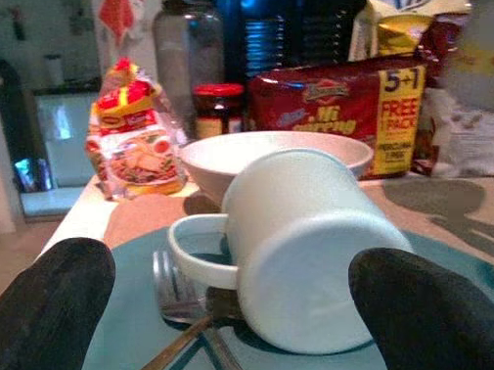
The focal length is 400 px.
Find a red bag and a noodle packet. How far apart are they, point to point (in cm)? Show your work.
Red bag: at (336, 96), depth ≈ 41.3 cm
Noodle packet: at (131, 144), depth ≈ 41.5 cm
Difference across the image ≈ 21.9 cm
Depth difference = 41.5 - 41.3 = 0.2 cm
Total distance = √(difference across the image² + depth difference²) = √(21.9² + 0.2²) = 21.9 cm
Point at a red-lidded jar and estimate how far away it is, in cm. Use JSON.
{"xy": [218, 107], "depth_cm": 46.4}
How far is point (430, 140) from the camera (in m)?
0.438
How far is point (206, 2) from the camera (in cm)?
48.8
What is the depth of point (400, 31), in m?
0.481
